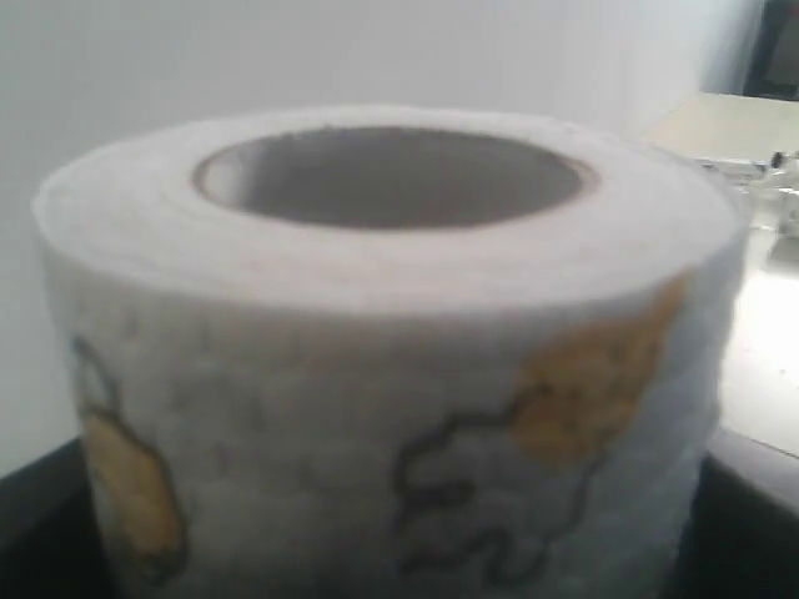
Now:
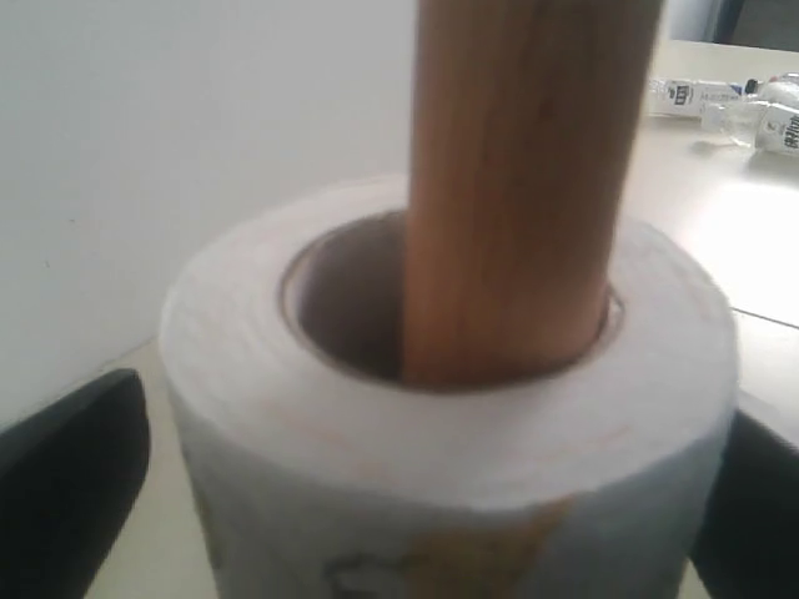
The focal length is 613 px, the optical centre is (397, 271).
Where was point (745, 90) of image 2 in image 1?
[771, 165]
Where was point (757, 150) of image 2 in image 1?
[780, 236]
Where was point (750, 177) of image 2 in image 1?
[773, 271]
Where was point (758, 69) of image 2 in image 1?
[787, 129]
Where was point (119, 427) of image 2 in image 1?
on the gripper
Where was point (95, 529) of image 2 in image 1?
on the gripper
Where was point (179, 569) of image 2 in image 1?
out of view
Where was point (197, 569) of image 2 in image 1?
out of view
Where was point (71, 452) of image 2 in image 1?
on the gripper
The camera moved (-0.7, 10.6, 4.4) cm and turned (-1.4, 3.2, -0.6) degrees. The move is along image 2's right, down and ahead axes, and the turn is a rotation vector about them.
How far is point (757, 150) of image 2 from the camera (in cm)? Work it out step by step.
Match in image 1: (780, 236)
Lens distortion: small
Corrected for the turn = (780, 236) rotated by (1.4, -3.2, 0.6) degrees = (735, 226)
Parallax in y = 226 - 150 = 76 px
Pixels from centre = 226 - 271 = -45 px
Depth = (focal length · move down - pixels from centre · move ahead) / parallax = (613 · 10.6 - (-45) · 4.4) / 76 = (6497.8 - (-198)) / 76 = 6695.8 / 76 = 88.1 cm
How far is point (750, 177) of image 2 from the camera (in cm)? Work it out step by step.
Match in image 1: (773, 271)
Lens distortion: small
Corrected for the turn = (773, 271) rotated by (1.4, -3.2, 0.6) degrees = (728, 260)
Parallax in y = 260 - 177 = 83 px
Pixels from centre = 260 - 271 = -11 px
Depth = (focal length · move down - pixels from centre · move ahead) / parallax = (613 · 10.6 - (-11) · 4.4) / 83 = (6497.8 - (-48.4)) / 83 = 6546.2 / 83 = 78.9 cm
